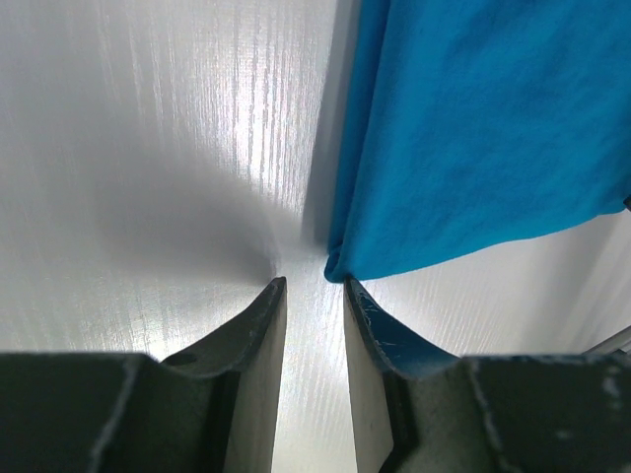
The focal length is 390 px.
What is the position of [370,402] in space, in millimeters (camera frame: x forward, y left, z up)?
(72, -10, -31)

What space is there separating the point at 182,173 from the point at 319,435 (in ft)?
0.60

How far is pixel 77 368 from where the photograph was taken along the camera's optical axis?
0.110 feet

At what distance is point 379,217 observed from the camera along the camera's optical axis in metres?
0.15

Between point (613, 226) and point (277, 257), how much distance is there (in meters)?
0.29

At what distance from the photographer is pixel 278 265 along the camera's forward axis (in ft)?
0.49

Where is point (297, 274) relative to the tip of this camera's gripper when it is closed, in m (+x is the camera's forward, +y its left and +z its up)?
(0.008, 0.007, 0.002)

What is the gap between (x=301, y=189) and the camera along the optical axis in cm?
13.9

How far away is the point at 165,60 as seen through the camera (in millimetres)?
99

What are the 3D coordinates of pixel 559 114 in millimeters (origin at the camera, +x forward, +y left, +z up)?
(177, -112, 56)

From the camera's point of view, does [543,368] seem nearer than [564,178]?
Yes

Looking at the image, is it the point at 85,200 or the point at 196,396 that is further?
the point at 85,200

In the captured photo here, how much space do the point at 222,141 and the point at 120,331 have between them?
7.3cm

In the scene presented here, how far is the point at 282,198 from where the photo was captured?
0.14 meters

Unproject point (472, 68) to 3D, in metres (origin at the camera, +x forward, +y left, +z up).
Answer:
(0.144, -0.058, 0.063)

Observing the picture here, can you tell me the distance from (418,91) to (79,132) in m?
0.10

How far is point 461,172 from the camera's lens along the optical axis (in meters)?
0.17

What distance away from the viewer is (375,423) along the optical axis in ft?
0.22

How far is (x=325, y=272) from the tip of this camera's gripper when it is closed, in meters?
0.01

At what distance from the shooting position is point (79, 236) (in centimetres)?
10.9

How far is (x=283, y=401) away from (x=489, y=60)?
7.05 inches

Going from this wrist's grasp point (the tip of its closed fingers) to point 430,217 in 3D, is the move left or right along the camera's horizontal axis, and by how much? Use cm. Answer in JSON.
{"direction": "right", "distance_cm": 5.1}

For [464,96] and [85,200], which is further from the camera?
[464,96]

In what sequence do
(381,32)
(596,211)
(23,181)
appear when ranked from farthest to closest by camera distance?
1. (596,211)
2. (381,32)
3. (23,181)

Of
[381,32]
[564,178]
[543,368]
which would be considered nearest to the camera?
[543,368]

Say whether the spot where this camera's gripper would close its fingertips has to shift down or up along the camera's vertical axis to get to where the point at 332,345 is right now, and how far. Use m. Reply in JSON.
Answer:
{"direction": "down", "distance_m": 0.037}

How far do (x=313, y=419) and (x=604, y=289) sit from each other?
0.32 m
